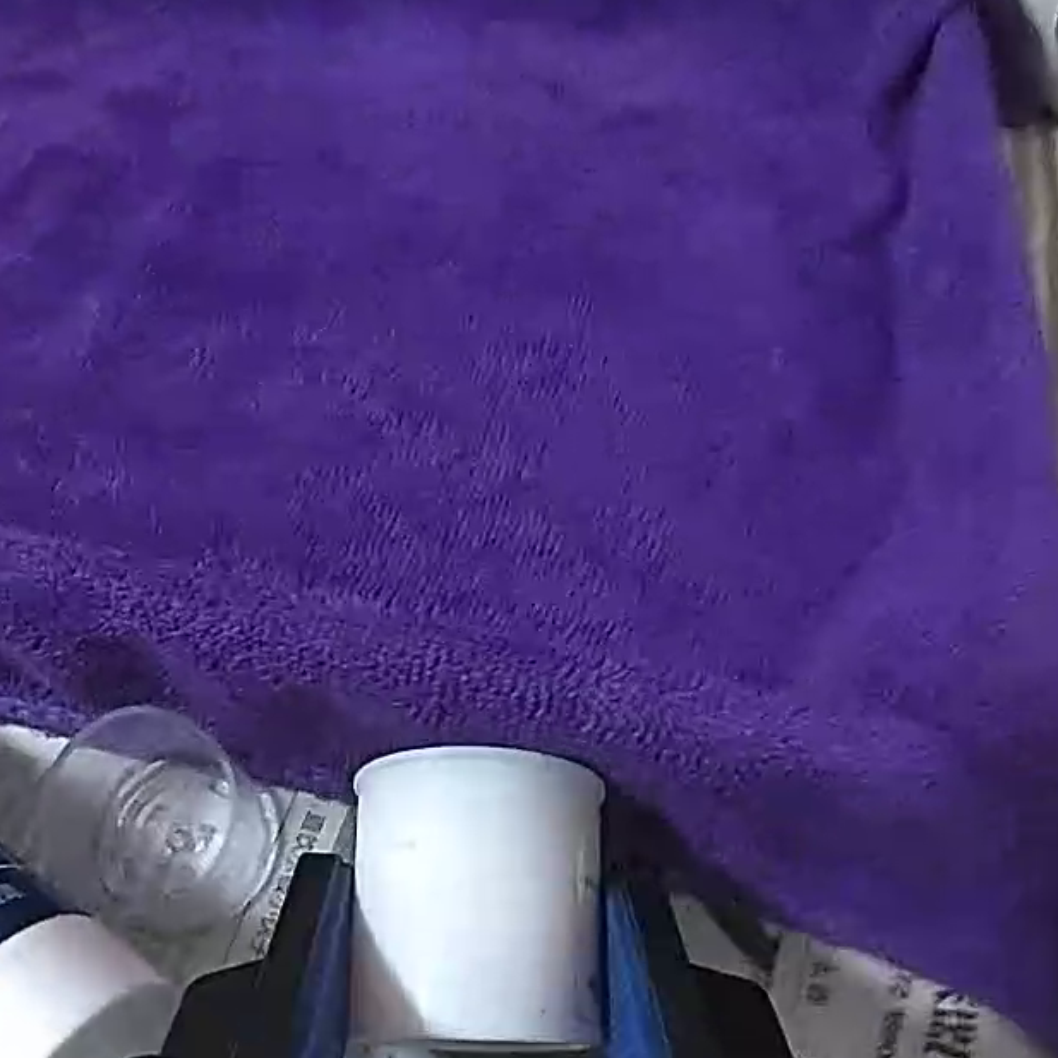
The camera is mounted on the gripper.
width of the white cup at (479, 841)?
Roughly 2.5 cm.
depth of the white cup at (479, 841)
Roughly 10.3 cm.
